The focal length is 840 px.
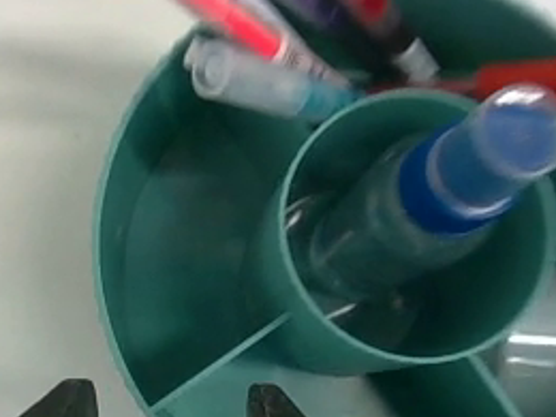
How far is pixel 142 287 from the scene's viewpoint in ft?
0.87

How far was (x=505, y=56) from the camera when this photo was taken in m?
0.24

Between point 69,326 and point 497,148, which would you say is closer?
point 497,148

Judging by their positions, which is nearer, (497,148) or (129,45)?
(497,148)

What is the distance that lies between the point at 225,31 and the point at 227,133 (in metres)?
0.08

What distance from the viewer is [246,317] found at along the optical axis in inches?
10.10

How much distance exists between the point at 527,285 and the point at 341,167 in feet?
0.18

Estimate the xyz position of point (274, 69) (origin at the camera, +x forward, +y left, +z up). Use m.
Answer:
(0.191, 0.001, 0.030)

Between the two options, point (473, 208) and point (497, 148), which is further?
point (473, 208)

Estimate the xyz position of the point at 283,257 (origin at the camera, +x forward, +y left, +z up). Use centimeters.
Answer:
(18.5, -0.1, -1.1)

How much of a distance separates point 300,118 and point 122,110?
0.12 metres

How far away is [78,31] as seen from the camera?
0.31m

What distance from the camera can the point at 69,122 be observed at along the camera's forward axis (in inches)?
12.04

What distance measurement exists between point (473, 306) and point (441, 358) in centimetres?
2.7

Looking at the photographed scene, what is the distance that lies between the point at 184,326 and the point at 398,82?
99 millimetres

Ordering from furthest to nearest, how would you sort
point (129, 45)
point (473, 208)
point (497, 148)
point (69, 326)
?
point (129, 45)
point (69, 326)
point (473, 208)
point (497, 148)

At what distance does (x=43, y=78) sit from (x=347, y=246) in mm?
149

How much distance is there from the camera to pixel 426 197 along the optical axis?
0.18 m

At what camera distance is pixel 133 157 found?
0.24m

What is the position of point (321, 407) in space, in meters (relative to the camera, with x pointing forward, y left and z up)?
(0.269, -0.014, -0.065)

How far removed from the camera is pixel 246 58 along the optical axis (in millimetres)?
184

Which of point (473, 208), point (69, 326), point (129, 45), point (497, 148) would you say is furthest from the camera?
point (129, 45)

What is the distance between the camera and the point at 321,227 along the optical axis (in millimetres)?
231
